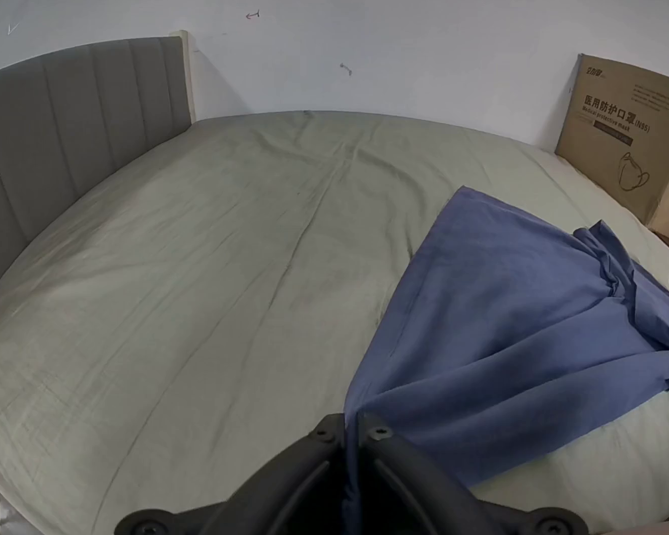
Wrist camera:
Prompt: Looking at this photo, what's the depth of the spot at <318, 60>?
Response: That's 864 millimetres.

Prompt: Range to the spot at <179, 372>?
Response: Somewhere near 180 millimetres.

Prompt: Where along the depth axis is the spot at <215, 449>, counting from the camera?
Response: 140 millimetres or so.

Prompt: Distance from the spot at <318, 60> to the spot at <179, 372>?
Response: It's about 1069 millimetres.

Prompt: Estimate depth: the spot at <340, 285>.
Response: Depth: 252 millimetres.

